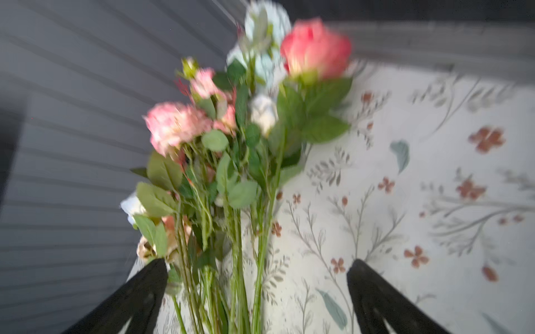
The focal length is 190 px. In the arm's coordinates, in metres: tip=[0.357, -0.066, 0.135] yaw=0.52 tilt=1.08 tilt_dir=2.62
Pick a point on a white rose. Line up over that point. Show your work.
White rose: pixel (264, 117)
Where the gripper would land: (345, 258)
Error right in the picture: about -0.051 m
Error up in the picture: about 0.147 m
Picture right, in the arm's axes = (cos(yaw), sin(yaw)) = (cos(0.52), sin(0.52)) = (0.868, 0.497)
Picture up, in the arm's axes = (-sin(yaw), cos(yaw)) = (-0.497, 0.868)
Move = error right * picture right + error up * picture up = -0.051 * (0.868, 0.497) + 0.147 * (-0.497, 0.868) = (-0.117, 0.102) m
New position = tip + move = (0.357, -0.066) + (-0.117, 0.102) = (0.240, 0.036) m
Length of the move = sqrt((-0.117)^2 + 0.102^2) = 0.155 m
Lined up before moving (within 0.02 m)? 0.155 >= 0.02, so no
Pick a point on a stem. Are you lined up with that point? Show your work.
Stem: pixel (177, 307)
Where the gripper would land: (345, 258)
Error right in the picture: about -0.234 m
Error up in the picture: about -0.067 m
Picture right, in the arm's axes = (cos(yaw), sin(yaw)) = (cos(0.52), sin(0.52)) = (0.868, 0.497)
Picture up, in the arm's axes = (-sin(yaw), cos(yaw)) = (-0.497, 0.868)
Move = error right * picture right + error up * picture up = -0.234 * (0.868, 0.497) + (-0.067) * (-0.497, 0.868) = (-0.170, -0.174) m
New position = tip + move = (0.357, -0.066) + (-0.170, -0.174) = (0.187, -0.240) m
Length of the move = sqrt((-0.170)^2 + (-0.174)^2) = 0.243 m
Lined up (within 0.02 m)? 0.243 >= 0.02, so no
